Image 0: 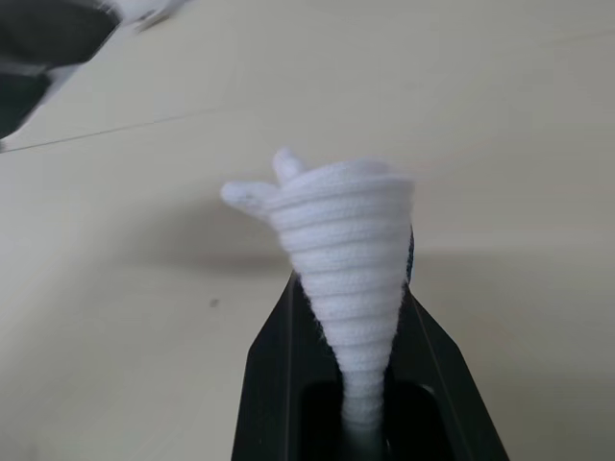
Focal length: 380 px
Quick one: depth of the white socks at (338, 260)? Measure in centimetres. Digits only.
6.0

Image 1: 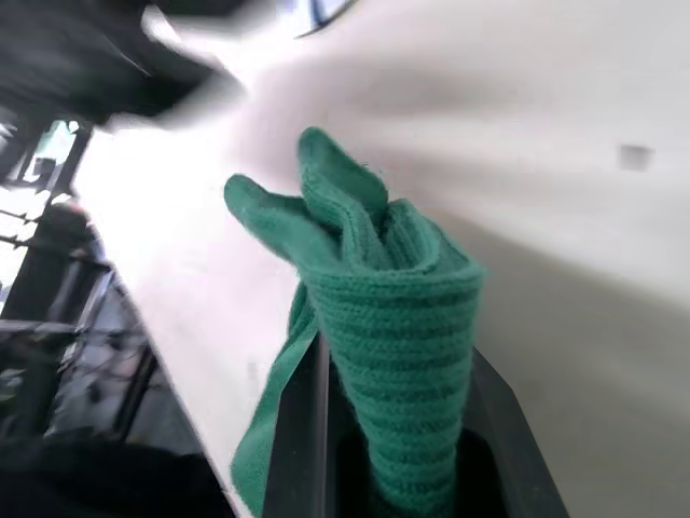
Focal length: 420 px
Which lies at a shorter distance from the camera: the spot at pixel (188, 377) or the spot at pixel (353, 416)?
spot at pixel (353, 416)

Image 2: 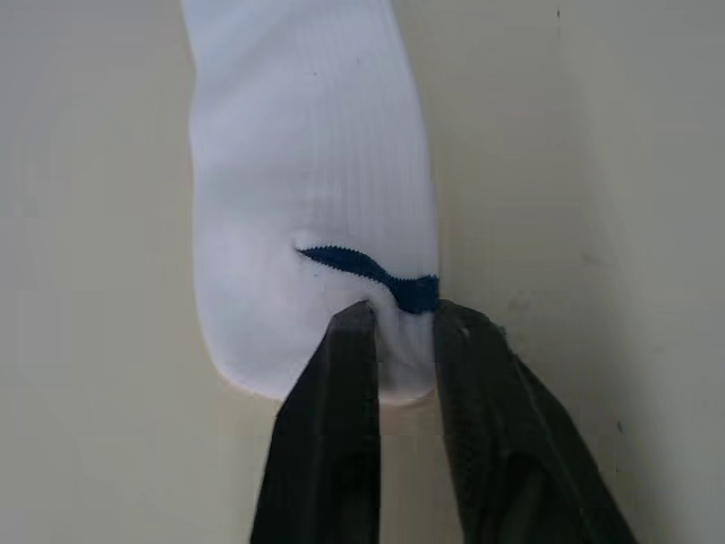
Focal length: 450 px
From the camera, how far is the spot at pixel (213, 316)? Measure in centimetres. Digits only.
11.8

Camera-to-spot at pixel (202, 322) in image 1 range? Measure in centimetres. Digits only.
24.9

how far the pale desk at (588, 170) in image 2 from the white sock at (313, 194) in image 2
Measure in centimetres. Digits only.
6.9

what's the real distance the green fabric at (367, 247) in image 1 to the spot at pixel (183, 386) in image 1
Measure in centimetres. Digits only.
20.8

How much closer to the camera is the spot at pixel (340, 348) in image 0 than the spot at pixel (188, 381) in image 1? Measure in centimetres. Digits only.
17.8

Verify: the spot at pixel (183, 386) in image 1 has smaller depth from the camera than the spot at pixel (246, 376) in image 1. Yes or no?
no

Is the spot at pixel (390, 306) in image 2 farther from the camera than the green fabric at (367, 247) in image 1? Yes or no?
yes

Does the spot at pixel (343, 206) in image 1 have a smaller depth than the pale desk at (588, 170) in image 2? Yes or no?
yes

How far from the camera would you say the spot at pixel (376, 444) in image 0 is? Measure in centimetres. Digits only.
6.1

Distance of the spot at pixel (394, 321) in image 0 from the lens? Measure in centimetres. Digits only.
6.3

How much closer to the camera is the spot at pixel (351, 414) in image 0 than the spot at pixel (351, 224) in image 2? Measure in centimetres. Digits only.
4.7

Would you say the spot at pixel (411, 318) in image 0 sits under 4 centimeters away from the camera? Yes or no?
no

